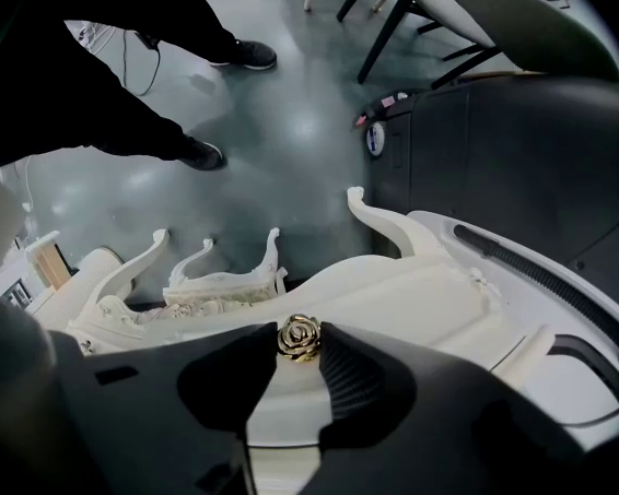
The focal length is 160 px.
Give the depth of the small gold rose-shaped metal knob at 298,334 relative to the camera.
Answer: Roughly 10.1 centimeters from the viewpoint.
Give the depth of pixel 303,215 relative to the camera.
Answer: Roughly 75.8 centimeters from the viewpoint.
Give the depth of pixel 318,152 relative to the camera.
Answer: Roughly 63.5 centimeters from the viewpoint.
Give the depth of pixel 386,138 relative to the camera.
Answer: Roughly 50.4 centimeters from the viewpoint.
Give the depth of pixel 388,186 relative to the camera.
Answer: Roughly 58.2 centimeters from the viewpoint.
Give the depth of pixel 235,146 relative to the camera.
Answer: Roughly 56.8 centimeters from the viewpoint.
